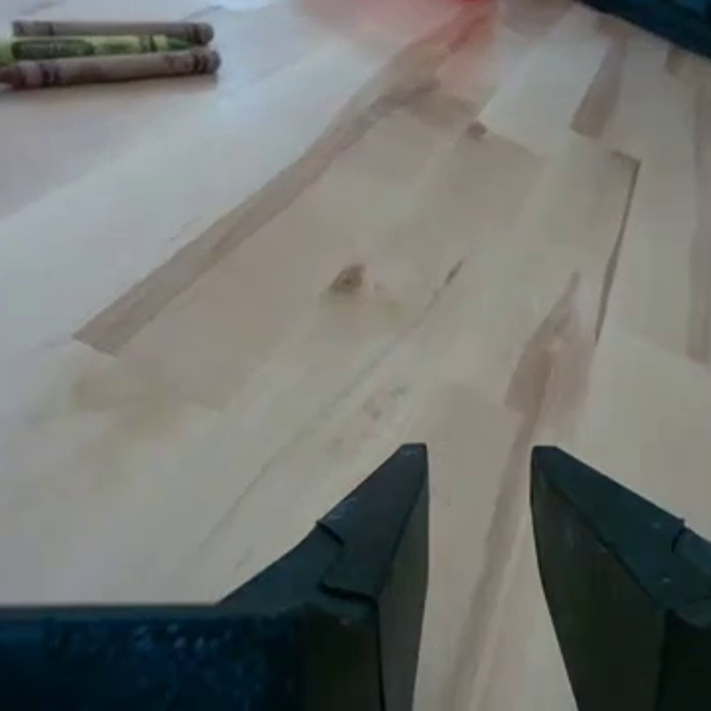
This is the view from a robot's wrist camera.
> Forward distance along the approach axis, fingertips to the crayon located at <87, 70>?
Measured along the approach axis, the fingertips are short of the crayon located at <87, 70> by 16.5 cm.
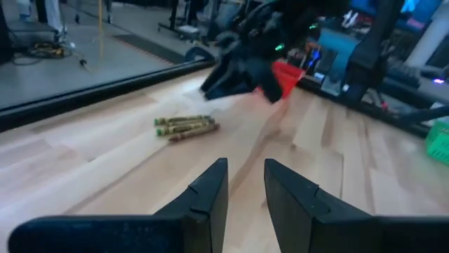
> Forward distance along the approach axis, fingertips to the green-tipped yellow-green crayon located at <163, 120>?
Measured along the approach axis, the fingertips are short of the green-tipped yellow-green crayon located at <163, 120> by 21.3 cm.
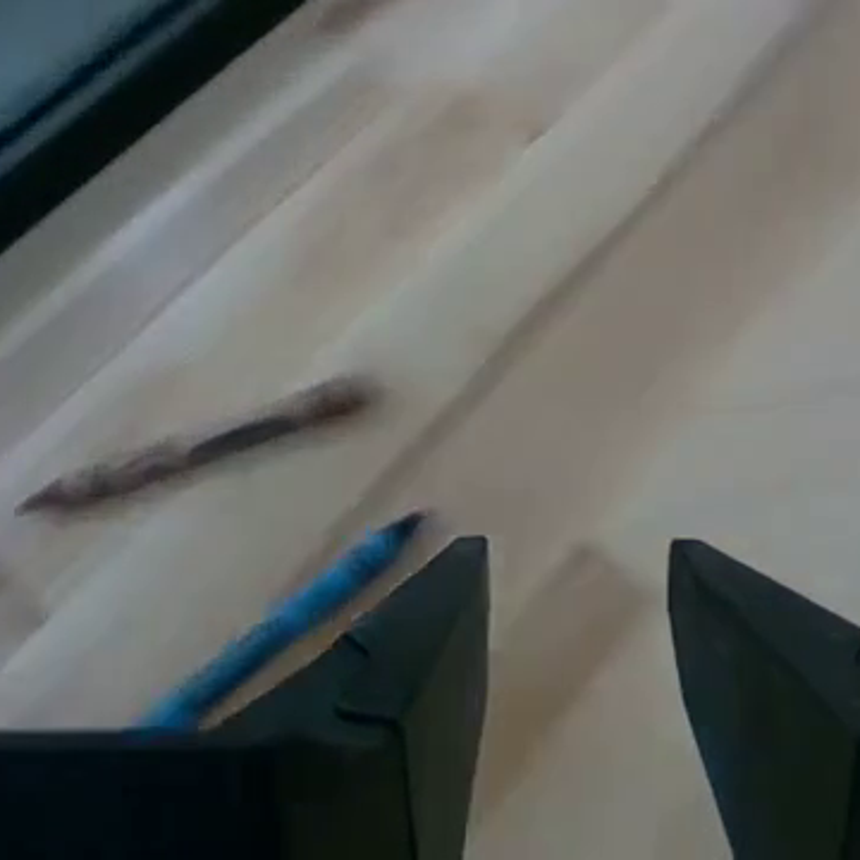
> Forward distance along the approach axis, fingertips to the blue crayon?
Measured along the approach axis, the fingertips are short of the blue crayon by 6.8 cm.
